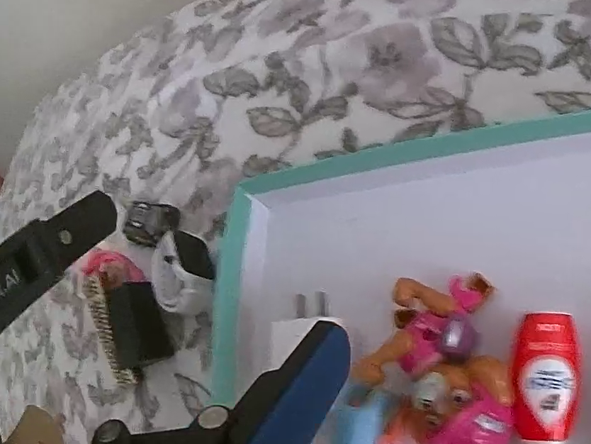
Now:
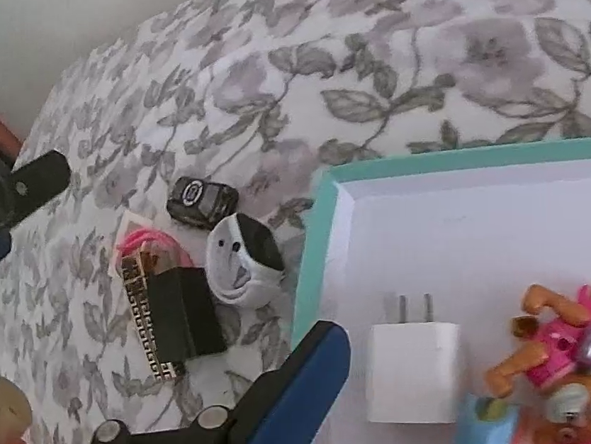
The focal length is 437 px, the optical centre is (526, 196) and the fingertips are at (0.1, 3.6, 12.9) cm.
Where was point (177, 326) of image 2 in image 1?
[132, 336]
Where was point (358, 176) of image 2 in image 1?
[266, 187]
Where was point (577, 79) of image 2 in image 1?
[469, 74]
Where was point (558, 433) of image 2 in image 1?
[423, 420]
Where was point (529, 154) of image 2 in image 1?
[415, 151]
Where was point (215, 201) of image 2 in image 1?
[158, 220]
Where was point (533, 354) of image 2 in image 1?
[400, 344]
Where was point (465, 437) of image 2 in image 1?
[339, 422]
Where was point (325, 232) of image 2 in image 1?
[240, 242]
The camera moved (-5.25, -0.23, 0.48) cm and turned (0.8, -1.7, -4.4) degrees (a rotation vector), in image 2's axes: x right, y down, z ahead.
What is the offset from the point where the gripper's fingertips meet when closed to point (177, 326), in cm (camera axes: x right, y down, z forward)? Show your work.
Match in image 1: (132, 336)
Lens distortion: too large to triangulate
Estimated depth ≈ 17.3 cm
Right of the camera ≈ -19.0 cm
Down from the camera ≈ 7.1 cm
From the fingertips = (right, down, depth) − fingertips = (-19.0, 7.1, 17.3) − (0.1, 3.6, 12.9) = (-19.1, 3.5, 4.4) cm
If I closed now, would that point be between the fingertips? no
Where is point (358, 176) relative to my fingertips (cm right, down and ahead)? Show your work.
Match in image 1: (266, 187)
Lens distortion: too large to triangulate
Estimated depth ≈ 21.3 cm
Right of the camera ≈ -8.6 cm
Down from the camera ≈ -1.1 cm
From the fingertips = (right, down, depth) − fingertips = (-8.6, -1.1, 21.3) − (0.1, 3.6, 12.9) = (-8.7, -4.7, 8.4) cm
If I closed now, would that point be between the fingertips? no
